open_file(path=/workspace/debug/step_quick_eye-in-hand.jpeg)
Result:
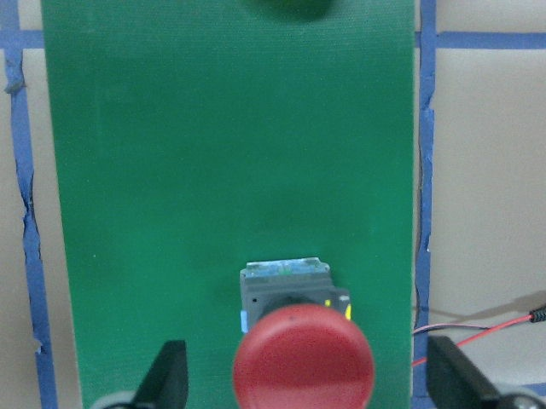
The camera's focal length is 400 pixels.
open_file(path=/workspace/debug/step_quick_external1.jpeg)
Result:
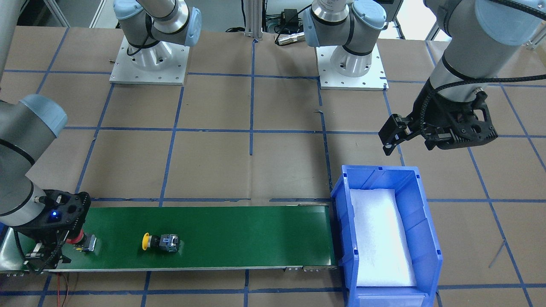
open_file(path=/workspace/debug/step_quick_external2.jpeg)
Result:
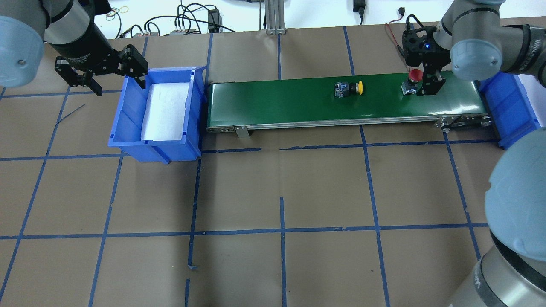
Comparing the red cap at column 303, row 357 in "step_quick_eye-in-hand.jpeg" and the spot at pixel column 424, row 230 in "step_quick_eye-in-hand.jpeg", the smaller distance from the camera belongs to the red cap at column 303, row 357 in "step_quick_eye-in-hand.jpeg".
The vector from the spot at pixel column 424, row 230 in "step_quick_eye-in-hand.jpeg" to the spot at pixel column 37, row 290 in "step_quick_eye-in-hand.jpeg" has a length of 0.240 meters.
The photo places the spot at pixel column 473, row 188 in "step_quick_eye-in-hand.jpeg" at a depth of 0.252 meters.
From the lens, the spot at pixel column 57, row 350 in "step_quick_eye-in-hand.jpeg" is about 0.242 meters away.
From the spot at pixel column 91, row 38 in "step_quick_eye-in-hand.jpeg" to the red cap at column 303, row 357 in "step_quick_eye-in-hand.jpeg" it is 0.147 meters.
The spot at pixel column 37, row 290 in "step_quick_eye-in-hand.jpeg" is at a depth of 0.237 meters.
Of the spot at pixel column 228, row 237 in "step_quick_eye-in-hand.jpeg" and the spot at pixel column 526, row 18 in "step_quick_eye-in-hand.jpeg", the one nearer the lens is the spot at pixel column 228, row 237 in "step_quick_eye-in-hand.jpeg".
